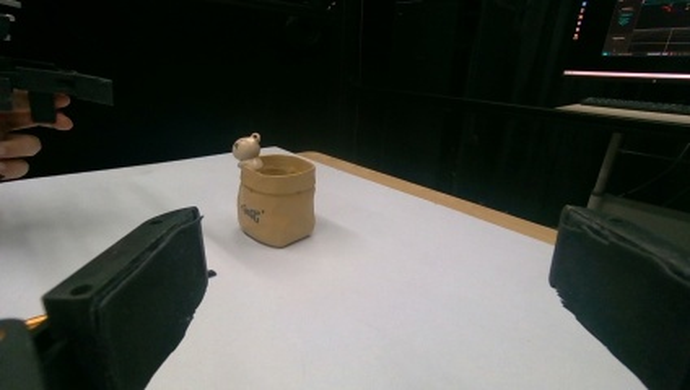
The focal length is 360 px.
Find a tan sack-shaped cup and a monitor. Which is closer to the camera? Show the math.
Tan sack-shaped cup: at (277, 199), depth ~ 33.7 cm
Monitor: at (650, 28), depth ~ 122.9 cm
Depths: 33.7 < 122.9
Closer to the camera: tan sack-shaped cup
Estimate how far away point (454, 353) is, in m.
0.238
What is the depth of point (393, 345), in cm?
24.2
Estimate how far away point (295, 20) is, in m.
1.252
